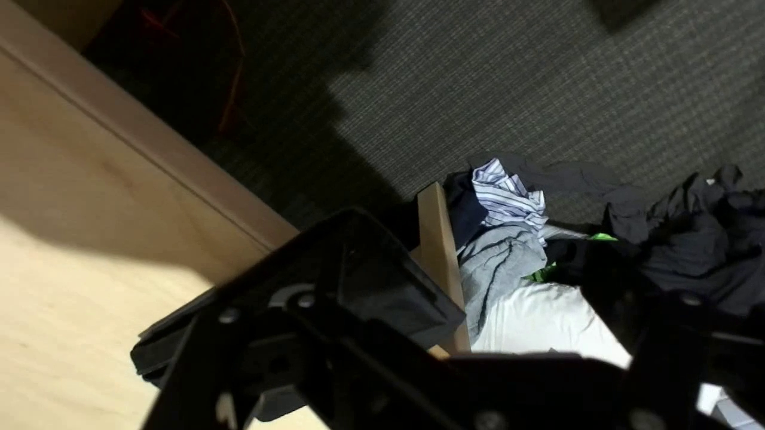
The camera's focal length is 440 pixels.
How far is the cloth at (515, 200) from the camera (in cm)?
102.7
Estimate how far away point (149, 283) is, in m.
0.244
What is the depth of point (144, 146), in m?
0.198
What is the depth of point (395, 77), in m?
0.937
